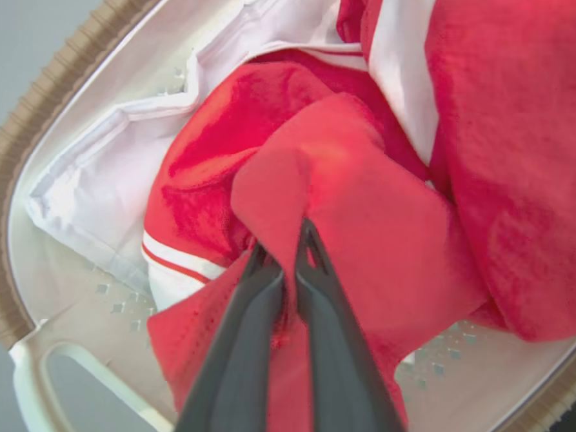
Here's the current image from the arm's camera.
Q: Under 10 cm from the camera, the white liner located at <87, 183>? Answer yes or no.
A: No.
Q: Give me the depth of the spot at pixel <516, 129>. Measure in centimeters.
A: 11.0 cm.
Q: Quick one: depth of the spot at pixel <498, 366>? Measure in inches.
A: 6.1 in.
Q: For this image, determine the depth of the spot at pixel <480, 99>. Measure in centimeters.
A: 11.3 cm.
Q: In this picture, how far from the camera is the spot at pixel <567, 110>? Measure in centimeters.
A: 10.1 cm.
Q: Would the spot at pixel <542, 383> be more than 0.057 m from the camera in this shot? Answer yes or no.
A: Yes.
